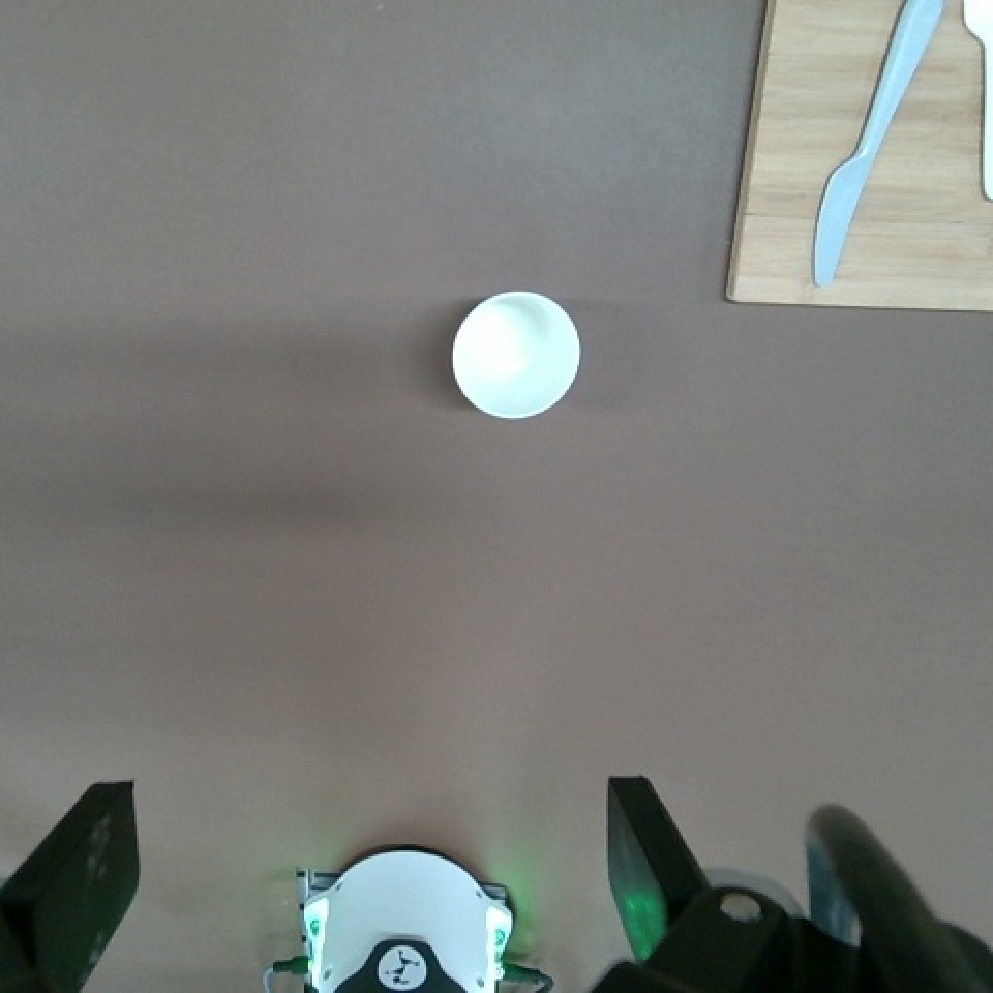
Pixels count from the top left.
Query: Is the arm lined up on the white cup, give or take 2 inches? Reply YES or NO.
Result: NO
